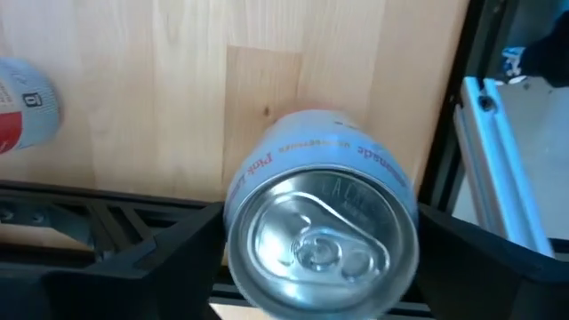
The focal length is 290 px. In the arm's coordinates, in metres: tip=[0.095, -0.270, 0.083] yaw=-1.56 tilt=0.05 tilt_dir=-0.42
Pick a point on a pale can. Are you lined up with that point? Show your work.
Pale can: at (322, 226)
Where the gripper would land: (313, 213)
Error right in the picture ≈ -0.001 m
Error up in the picture ≈ 0.008 m, after correcting for the viewing angle (in raw pixels, the point is below the landing spot)
Picture right, in the arm's axes = (cos(yaw), sin(yaw)) = (cos(-1.56), sin(-1.56)) = (0.011, -1.000)
Picture up, in the arm's axes = (-sin(yaw), cos(yaw)) = (1.000, 0.011)
Move = error right × picture right + error up × picture up = -0.001 × (0.011, -1.000) + 0.008 × (1.000, 0.011) = (0.008, 0.001) m
New position = tip + move = (0.095, -0.270) + (0.008, 0.001) = (0.103, -0.269) m
Length of the move = √(0.008² + 0.001²) = 0.008 m
Lined up (within 0.02 m)? 0.008 < 0.02, so yes
